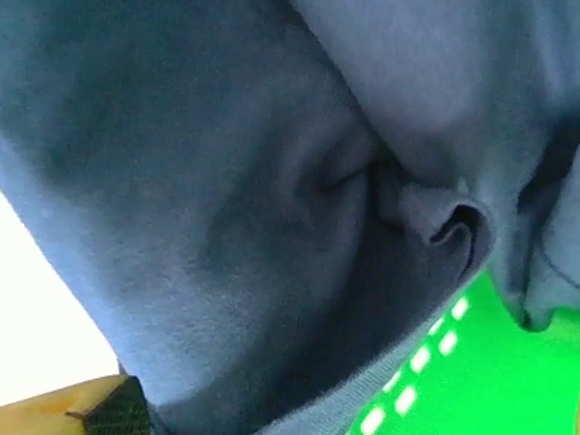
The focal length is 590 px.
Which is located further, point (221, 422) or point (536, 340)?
point (536, 340)

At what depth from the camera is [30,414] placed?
83 mm

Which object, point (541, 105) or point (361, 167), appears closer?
point (541, 105)

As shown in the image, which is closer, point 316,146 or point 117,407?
point 117,407

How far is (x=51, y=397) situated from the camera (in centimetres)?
8.8

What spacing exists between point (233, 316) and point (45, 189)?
44 millimetres

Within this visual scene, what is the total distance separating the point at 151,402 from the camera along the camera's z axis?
124 millimetres

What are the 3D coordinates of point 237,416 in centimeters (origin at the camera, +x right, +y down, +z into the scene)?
(-1.0, 4.0, 12.4)

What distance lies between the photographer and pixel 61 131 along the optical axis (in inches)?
4.63

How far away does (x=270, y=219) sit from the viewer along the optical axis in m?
0.14

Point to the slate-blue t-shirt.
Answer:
(328, 42)

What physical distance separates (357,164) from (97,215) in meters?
0.07

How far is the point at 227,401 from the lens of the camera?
0.405 ft

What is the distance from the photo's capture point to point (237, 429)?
0.12 m

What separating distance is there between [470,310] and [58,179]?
0.11 m

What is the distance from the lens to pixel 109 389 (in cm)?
8.9

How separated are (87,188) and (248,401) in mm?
54

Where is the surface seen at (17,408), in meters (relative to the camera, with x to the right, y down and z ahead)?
(-0.036, 0.026, 0.085)
